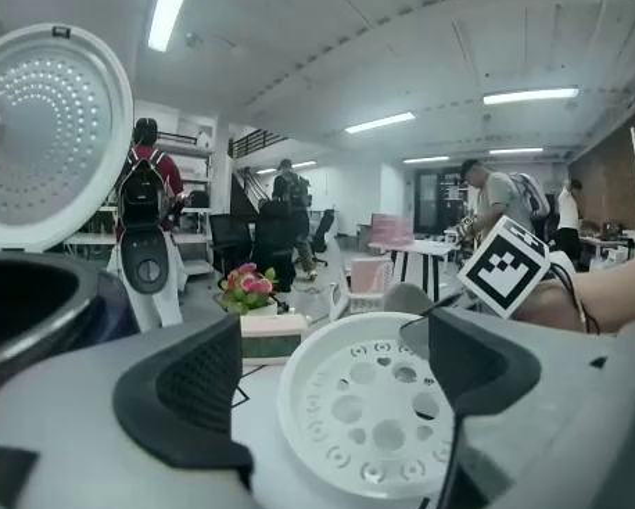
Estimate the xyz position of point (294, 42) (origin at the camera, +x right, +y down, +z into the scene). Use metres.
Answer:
(-0.318, -2.295, 1.572)

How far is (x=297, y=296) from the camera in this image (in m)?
2.61

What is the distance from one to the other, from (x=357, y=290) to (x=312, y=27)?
98.01 inches

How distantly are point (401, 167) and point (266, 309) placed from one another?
17.368 ft

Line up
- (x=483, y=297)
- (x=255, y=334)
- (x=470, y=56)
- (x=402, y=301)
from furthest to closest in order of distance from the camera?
(x=470, y=56) > (x=402, y=301) > (x=255, y=334) > (x=483, y=297)

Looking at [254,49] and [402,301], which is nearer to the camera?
[402,301]

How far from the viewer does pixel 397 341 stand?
276mm

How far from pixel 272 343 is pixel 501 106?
4.32 m

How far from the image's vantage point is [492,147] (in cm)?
345.9

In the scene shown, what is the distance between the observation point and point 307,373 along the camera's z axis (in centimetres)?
23.9

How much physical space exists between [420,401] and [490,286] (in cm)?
15.8

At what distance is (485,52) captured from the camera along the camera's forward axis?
3.852 ft

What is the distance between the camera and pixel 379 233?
205.3cm

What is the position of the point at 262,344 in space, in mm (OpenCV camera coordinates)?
(-93, 154, 348)

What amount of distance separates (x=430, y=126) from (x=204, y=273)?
499.5 cm

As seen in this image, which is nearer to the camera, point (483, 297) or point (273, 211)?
point (483, 297)

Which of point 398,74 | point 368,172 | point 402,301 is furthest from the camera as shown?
point 368,172

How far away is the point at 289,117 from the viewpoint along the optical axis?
3469mm

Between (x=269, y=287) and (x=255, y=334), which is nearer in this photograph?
(x=255, y=334)

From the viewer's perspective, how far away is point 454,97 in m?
2.23

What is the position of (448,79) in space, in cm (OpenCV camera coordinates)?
(174.8, -228.6, 184.3)

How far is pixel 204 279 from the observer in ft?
9.53

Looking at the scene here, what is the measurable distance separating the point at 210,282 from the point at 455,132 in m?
5.43
